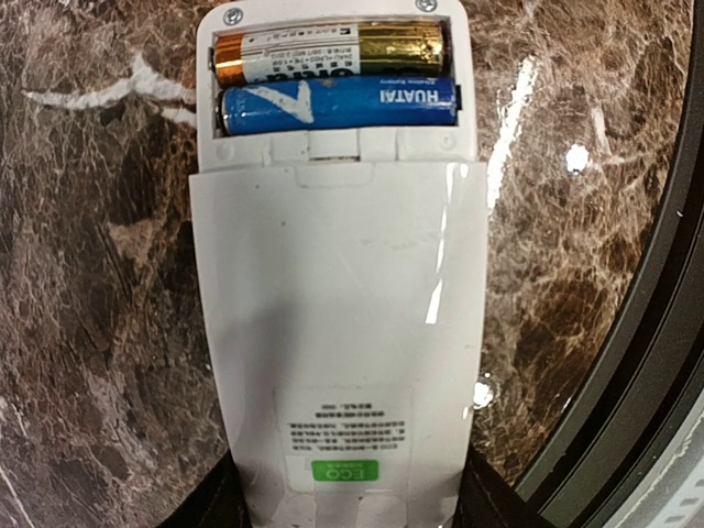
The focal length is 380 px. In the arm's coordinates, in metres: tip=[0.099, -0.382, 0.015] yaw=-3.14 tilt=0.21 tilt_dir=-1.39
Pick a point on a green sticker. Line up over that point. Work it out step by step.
Green sticker: at (326, 470)
Where the gripper would land: (351, 465)
Gap right in the image ≈ -0.006 m
Gap up in the image ≈ 0.012 m
Image right, in the arm's axes = (cos(yaw), sin(yaw)) = (cos(-3.14), sin(-3.14)) = (-1.000, -0.002)
Image up, in the arm's axes = (-sin(yaw), cos(yaw)) = (0.002, -1.000)
Move = gap right · image right + gap up · image up = -0.006 · (-1.000, -0.002) + 0.012 · (0.002, -1.000) = (0.006, -0.012) m
New position = tip + move = (0.099, -0.382) + (0.006, -0.012) = (0.105, -0.394) m
Distance to move = √(0.006² + (-0.012)²) = 0.013 m
Lined up already (within 0.02 m)? 0.013 < 0.02, so yes
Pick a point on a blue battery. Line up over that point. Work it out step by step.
Blue battery: at (343, 101)
Where the gripper would land: (351, 465)
Gap right in the image ≈ -0.001 m
Gap up in the image ≈ 0.088 m
Image right, in the arm's axes = (cos(yaw), sin(yaw)) = (cos(-3.14), sin(-3.14)) = (-1.000, -0.002)
Image up, in the arm's axes = (-sin(yaw), cos(yaw)) = (0.002, -1.000)
Move = gap right · image right + gap up · image up = -0.001 · (-1.000, -0.002) + 0.088 · (0.002, -1.000) = (0.001, -0.088) m
New position = tip + move = (0.099, -0.382) + (0.001, -0.088) = (0.100, -0.470) m
Distance to move = √(0.001² + (-0.088)²) = 0.088 m
Lined up already (within 0.02 m)? 0.088 ≥ 0.02, so no
